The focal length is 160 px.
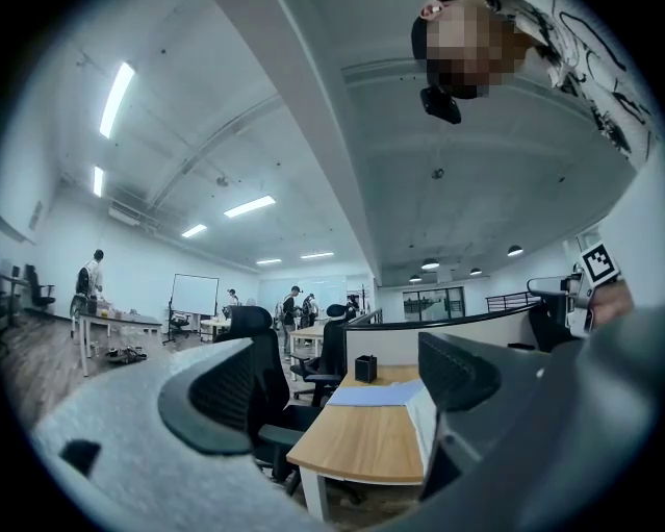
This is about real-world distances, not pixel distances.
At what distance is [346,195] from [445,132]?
2.251m

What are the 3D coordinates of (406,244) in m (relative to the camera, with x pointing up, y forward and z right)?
(0.752, 5.079, 2.550)

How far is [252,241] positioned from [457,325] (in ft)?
19.909

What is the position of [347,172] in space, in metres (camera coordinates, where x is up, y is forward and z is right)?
(0.747, 1.134, 0.113)

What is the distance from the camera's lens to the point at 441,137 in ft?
5.903

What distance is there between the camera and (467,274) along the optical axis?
5.496 metres

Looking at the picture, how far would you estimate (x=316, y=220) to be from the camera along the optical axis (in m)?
4.440

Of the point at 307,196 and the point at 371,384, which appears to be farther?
the point at 307,196

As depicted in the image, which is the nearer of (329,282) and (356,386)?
(356,386)

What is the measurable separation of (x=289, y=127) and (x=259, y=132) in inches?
19.32

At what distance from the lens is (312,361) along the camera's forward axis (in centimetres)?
169.6

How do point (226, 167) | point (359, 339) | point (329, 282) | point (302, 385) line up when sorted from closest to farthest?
point (359, 339) → point (302, 385) → point (226, 167) → point (329, 282)

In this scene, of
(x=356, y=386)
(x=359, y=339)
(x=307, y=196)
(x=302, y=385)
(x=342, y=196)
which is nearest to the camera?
(x=356, y=386)

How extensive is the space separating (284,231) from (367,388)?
4.974 metres

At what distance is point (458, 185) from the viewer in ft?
8.753

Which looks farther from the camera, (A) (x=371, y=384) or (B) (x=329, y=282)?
(B) (x=329, y=282)

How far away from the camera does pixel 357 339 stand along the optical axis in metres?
1.022

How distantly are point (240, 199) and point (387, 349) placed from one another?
4.211 metres

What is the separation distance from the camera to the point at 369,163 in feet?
8.199

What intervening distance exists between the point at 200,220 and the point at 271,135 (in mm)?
3707

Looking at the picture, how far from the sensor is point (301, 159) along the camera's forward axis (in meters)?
2.540

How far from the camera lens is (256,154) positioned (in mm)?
2297

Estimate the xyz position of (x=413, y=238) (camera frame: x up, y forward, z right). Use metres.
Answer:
(0.892, 4.792, 2.683)
